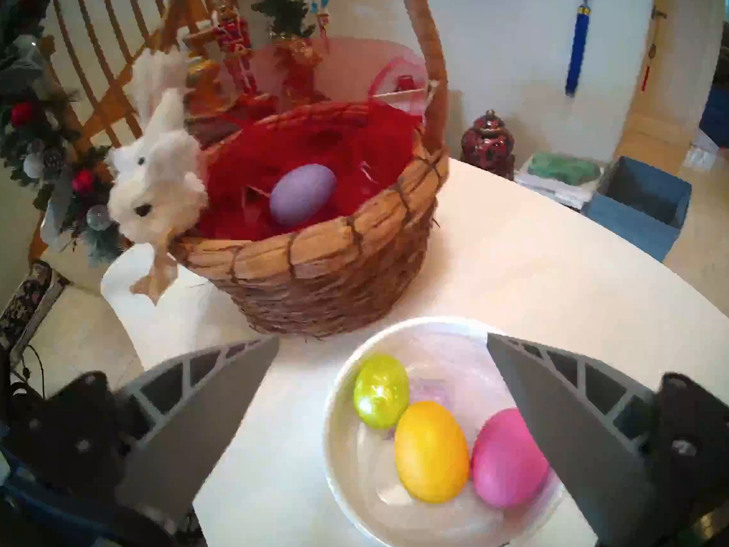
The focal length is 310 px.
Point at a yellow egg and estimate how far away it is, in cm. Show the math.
Pixel: (431, 449)
Endpoints: (430, 401), (433, 503)
Size in the image = sqrt((433 - 430)^2 + (503 - 401)^2) = 102 px
Real size ≈ 5.3 cm
Depth = focal length * real size / size in the image = 310 * 5.3 / 102 = 16.1 cm
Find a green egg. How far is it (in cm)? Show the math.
Pixel: (380, 390)
Endpoints: (375, 428), (389, 355)
Size in the image = sqrt((389 - 375)^2 + (428 - 355)^2) = 74 px
Real size ≈ 4.3 cm
Depth = focal length * real size / size in the image = 310 * 4.3 / 74 = 18.0 cm
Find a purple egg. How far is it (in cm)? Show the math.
Pixel: (303, 193)
Endpoints: (273, 215), (330, 169)
Size in the image = sqrt((330 - 273)^2 + (215 - 169)^2) = 73 px
Real size ≈ 5.3 cm
Depth = focal length * real size / size in the image = 310 * 5.3 / 73 = 22.5 cm
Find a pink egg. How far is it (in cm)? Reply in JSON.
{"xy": [504, 461], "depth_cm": 14.7}
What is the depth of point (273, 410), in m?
0.229
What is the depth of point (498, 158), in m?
1.234
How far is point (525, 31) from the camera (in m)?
1.073
